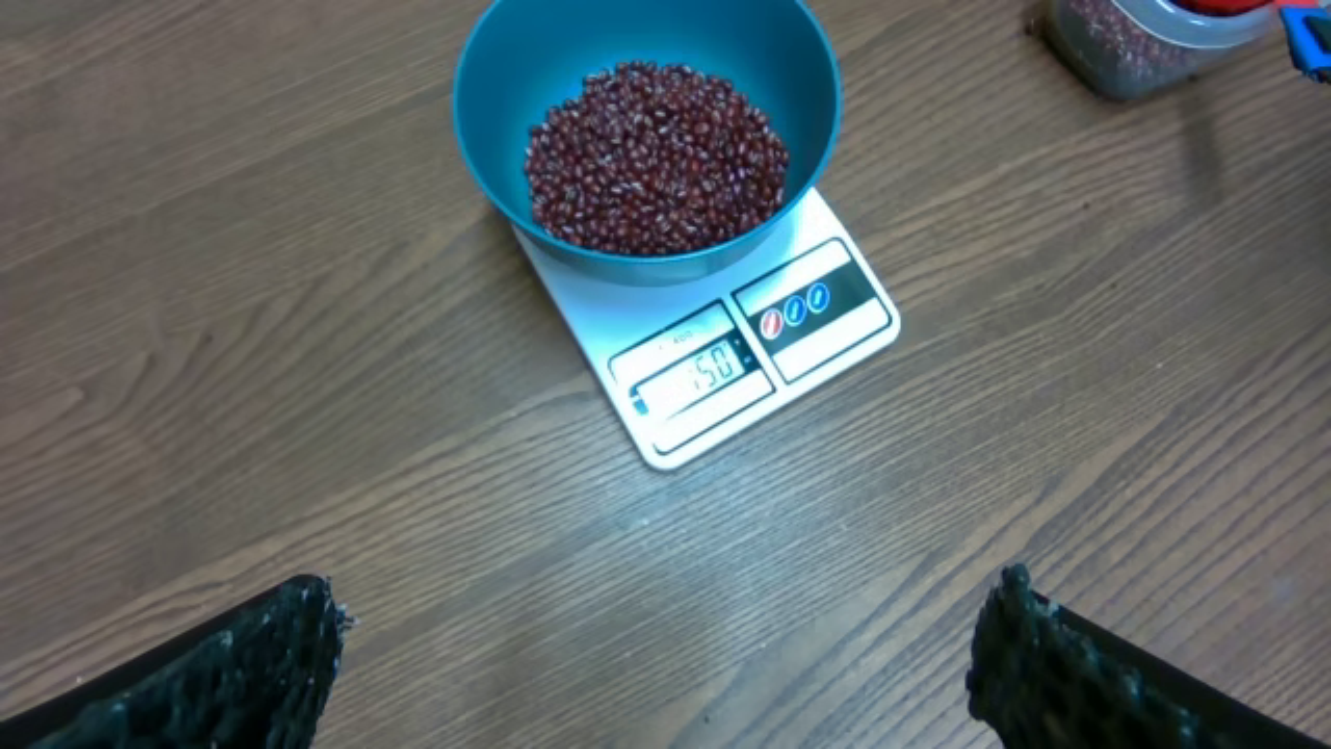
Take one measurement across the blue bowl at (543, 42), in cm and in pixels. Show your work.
Physical size ≈ 15.9 cm
Opposite edges: (460, 142), (832, 142)
Size in the image = 832 - 460 = 372 px
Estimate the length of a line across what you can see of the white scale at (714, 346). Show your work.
Physical size ≈ 15.2 cm
Opposite edges: (588, 357), (835, 216)
Size in the image = sqrt((835 - 588)^2 + (357 - 216)^2) = 284 px
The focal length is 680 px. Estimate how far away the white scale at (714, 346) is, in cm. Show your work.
Depth = focal length * physical size / size in the image = 680 * 15.2 / 284 = 36.4 cm
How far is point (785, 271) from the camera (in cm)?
35.4
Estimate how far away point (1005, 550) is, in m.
0.332
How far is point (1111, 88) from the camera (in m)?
0.401
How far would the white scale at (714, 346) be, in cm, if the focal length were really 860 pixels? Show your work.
Depth = focal length * physical size / size in the image = 860 * 15.2 / 284 = 46.0 cm
